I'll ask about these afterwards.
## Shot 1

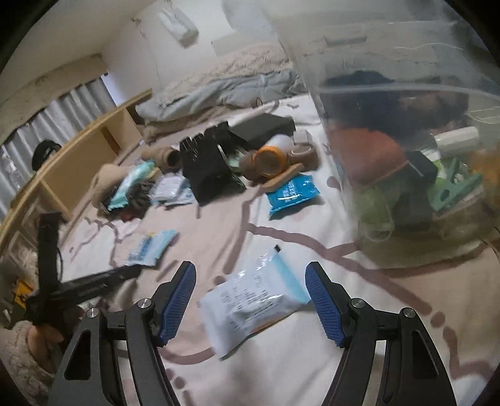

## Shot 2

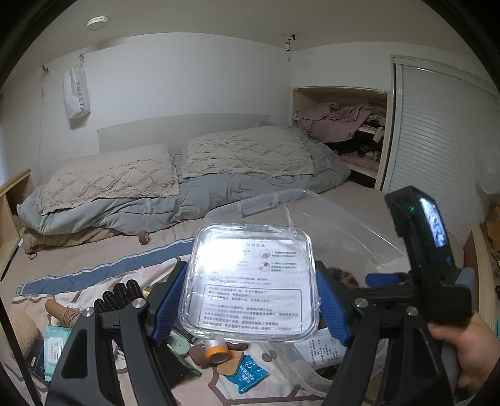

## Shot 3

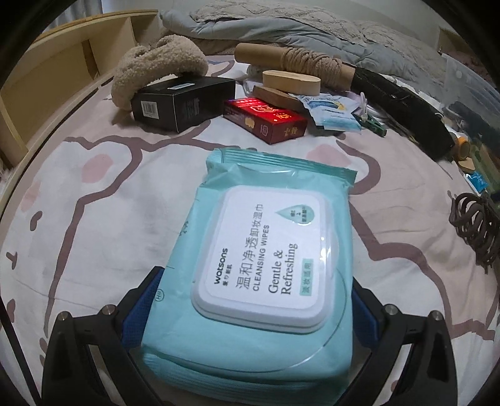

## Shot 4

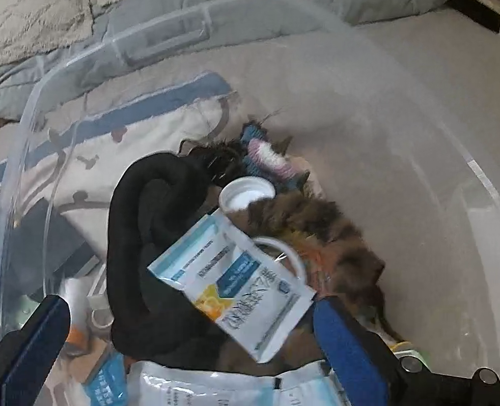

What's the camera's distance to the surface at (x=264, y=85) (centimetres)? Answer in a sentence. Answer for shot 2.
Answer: The estimated depth of the surface at (x=264, y=85) from the camera is 115.5 centimetres.
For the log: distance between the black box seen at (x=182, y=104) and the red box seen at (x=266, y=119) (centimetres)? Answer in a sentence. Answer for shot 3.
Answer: The segment joining the black box seen at (x=182, y=104) and the red box seen at (x=266, y=119) has a length of 8.5 centimetres.
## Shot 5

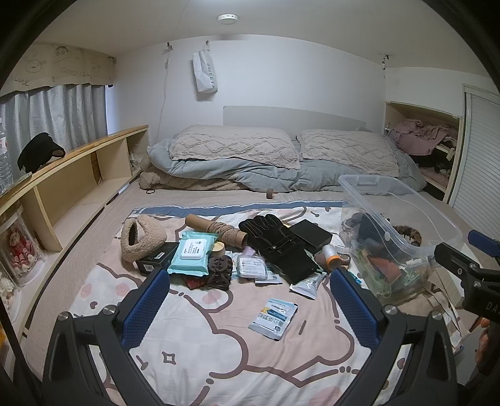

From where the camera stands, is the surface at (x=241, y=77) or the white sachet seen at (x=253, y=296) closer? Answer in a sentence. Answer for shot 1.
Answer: Between the surface at (x=241, y=77) and the white sachet seen at (x=253, y=296), the one closer to the camera is the white sachet seen at (x=253, y=296).
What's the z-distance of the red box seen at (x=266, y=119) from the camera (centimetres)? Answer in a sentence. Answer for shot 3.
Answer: The estimated depth of the red box seen at (x=266, y=119) from the camera is 16.7 centimetres.
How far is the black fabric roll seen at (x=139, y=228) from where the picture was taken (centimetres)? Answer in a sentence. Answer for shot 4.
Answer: Seen from the camera, the black fabric roll seen at (x=139, y=228) lies at a depth of 25.5 centimetres.
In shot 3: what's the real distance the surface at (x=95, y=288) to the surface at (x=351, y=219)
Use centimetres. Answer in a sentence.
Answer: Between the surface at (x=95, y=288) and the surface at (x=351, y=219), the distance is 17.2 centimetres.
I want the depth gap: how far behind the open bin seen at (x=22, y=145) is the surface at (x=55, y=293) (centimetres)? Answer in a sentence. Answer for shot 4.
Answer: Taking the open bin seen at (x=22, y=145) as the reference, the surface at (x=55, y=293) is farther away by 10.8 centimetres.
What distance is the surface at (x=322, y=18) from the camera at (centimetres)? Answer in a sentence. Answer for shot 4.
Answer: In camera coordinates, the surface at (x=322, y=18) has a depth of 21.1 centimetres.
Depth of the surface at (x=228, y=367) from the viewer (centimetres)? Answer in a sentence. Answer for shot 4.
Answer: Seen from the camera, the surface at (x=228, y=367) lies at a depth of 17.5 centimetres.
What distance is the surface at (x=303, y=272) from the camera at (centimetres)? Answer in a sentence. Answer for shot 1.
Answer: Looking through the camera, the surface at (x=303, y=272) is about 15.6 centimetres away.
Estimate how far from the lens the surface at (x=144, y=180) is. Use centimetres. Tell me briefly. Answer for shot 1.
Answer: The depth of the surface at (x=144, y=180) is 36.5 centimetres.
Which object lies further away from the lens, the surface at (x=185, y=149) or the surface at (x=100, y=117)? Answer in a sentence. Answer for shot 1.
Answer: Between the surface at (x=185, y=149) and the surface at (x=100, y=117), the one lying at greater depth is the surface at (x=100, y=117).
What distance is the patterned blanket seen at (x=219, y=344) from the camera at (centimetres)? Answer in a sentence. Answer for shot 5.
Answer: The range from the camera to the patterned blanket seen at (x=219, y=344) is 29.9 centimetres.
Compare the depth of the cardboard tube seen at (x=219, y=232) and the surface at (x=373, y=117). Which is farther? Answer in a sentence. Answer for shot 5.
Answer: Between the cardboard tube seen at (x=219, y=232) and the surface at (x=373, y=117), the greater distance from the camera belongs to the surface at (x=373, y=117).
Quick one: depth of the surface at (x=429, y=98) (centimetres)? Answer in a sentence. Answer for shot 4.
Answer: The estimated depth of the surface at (x=429, y=98) from the camera is 46.0 centimetres.
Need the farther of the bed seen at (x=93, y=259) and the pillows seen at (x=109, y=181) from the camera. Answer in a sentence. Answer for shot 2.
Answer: Between the pillows seen at (x=109, y=181) and the bed seen at (x=93, y=259), the one that lies farther from the camera is the pillows.
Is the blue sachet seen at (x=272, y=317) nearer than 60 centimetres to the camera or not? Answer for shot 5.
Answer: yes
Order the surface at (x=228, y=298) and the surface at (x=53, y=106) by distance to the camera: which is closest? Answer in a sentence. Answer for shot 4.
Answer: Between the surface at (x=228, y=298) and the surface at (x=53, y=106), the one closer to the camera is the surface at (x=228, y=298).
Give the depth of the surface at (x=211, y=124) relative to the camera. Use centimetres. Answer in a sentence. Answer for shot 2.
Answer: The range from the camera to the surface at (x=211, y=124) is 109.8 centimetres.
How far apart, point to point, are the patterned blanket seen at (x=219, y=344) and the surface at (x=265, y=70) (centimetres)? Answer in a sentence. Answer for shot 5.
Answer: The actual distance between the patterned blanket seen at (x=219, y=344) and the surface at (x=265, y=70) is close to 142.2 centimetres.
